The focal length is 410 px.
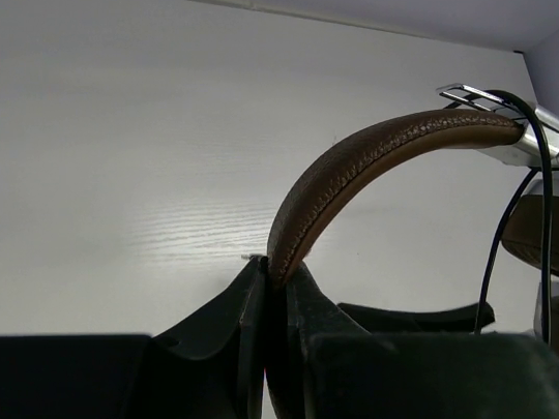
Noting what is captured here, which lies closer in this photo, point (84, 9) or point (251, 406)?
point (251, 406)

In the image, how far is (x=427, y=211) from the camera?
55.3cm

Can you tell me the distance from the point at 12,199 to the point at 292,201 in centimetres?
35.0

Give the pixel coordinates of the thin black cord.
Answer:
(545,216)

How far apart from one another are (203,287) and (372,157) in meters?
0.324

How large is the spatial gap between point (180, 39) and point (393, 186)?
326 mm

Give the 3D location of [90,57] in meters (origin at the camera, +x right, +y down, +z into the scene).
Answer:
(-0.202, -0.163, 0.443)

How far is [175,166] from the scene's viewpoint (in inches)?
17.41

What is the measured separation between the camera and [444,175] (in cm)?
58.5

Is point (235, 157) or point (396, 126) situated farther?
point (235, 157)

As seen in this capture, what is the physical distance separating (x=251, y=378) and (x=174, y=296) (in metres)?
0.340

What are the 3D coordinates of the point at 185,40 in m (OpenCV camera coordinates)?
(-0.112, -0.201, 0.492)

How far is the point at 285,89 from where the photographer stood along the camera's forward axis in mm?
525

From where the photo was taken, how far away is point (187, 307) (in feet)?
1.326

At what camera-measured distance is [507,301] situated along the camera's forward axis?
56.2 centimetres

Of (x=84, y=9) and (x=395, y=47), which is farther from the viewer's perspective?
(x=395, y=47)

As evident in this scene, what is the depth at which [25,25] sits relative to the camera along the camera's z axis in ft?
1.403

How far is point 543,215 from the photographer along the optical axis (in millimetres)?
151
